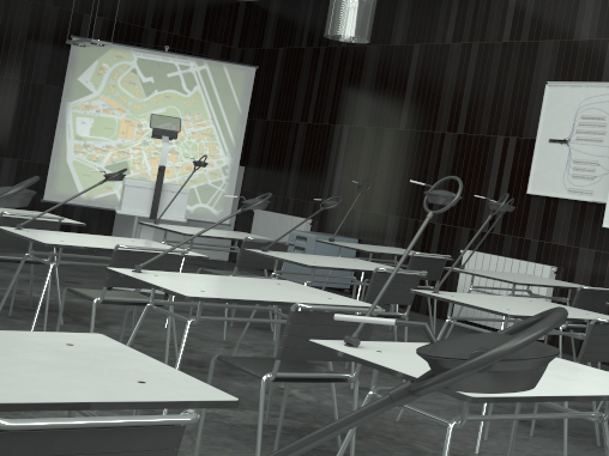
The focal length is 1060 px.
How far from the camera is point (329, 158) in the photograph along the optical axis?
11.6 meters

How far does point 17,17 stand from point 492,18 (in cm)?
526

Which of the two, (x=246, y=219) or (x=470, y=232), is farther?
(x=246, y=219)

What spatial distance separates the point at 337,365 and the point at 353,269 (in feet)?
2.79

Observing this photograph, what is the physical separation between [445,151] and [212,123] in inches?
114

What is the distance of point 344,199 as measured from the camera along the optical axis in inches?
444

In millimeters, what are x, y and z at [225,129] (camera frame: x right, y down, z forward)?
(-867, -1091, 11770)

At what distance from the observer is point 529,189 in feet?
30.0

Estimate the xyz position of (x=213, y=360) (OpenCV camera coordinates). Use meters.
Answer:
(-0.34, 0.51, 4.11)

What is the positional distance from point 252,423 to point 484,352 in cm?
412

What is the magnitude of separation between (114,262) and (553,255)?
488 centimetres

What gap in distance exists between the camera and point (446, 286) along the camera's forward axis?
9.90 meters

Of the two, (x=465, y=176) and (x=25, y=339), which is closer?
(x=25, y=339)

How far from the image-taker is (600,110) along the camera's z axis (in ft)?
28.3

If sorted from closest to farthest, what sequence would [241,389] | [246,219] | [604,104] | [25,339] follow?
[25,339], [241,389], [604,104], [246,219]

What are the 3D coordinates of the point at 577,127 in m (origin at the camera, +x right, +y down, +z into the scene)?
(2.28, -0.84, 8.79)

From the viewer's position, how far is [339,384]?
238 inches

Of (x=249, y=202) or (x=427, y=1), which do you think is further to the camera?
(x=427, y=1)

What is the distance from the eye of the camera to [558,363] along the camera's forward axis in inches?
134

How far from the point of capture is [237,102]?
11.8m

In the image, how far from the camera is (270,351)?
685 cm

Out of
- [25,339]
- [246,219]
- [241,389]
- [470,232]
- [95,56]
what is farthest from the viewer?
[246,219]

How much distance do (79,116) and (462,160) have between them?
422 centimetres
